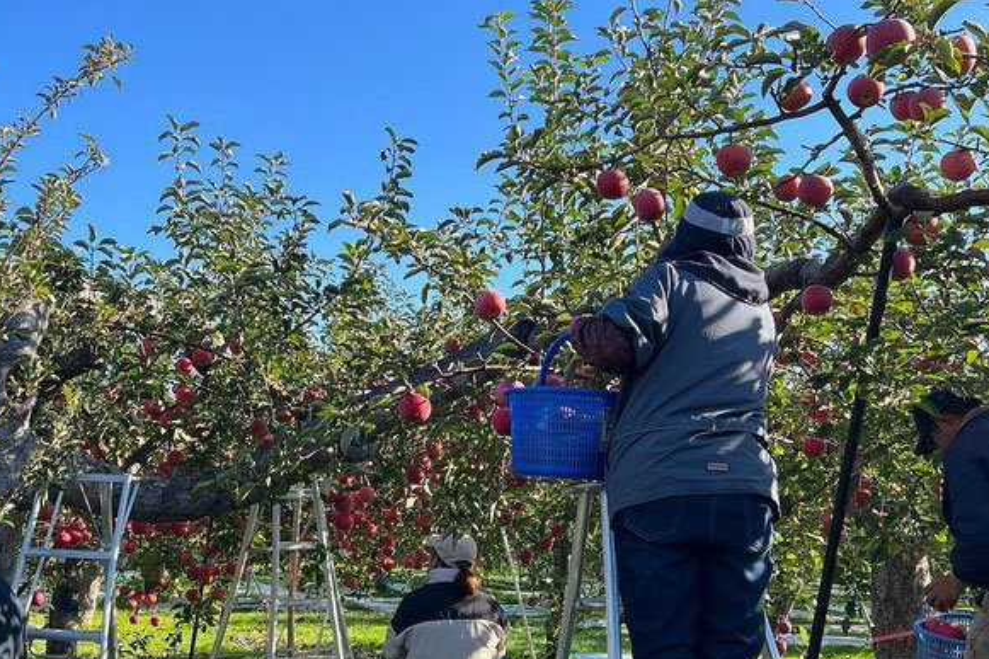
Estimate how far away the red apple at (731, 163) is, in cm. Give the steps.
Opposite edges: (714, 159), (752, 159)
Actual span ≈ 12.0 cm
Apparent span = 752 - 714 = 38 px
Focal length ≈ 1000 px
Depth = focal length · actual span / apparent span = 1000 · 12.0 / 38 = 315.8 cm
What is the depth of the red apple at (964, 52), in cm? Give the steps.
Opposite edges: (960, 32), (971, 71)
Actual span ≈ 11.8 cm
Apparent span = √((971 - 960)² + (71 - 32)²) = 41 px
Depth = focal length · actual span / apparent span = 1000 · 11.8 / 41 = 287.8 cm
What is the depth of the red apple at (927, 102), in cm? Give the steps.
Opposite edges: (910, 104), (944, 104)
Actual span ≈ 10.2 cm
Apparent span = 944 - 910 = 34 px
Depth = focal length · actual span / apparent span = 1000 · 10.2 / 34 = 300.0 cm
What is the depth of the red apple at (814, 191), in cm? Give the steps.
Opposite edges: (816, 173), (816, 210)
Actual span ≈ 11.9 cm
Apparent span = 210 - 173 = 37 px
Depth = focal length · actual span / apparent span = 1000 · 11.9 / 37 = 321.6 cm
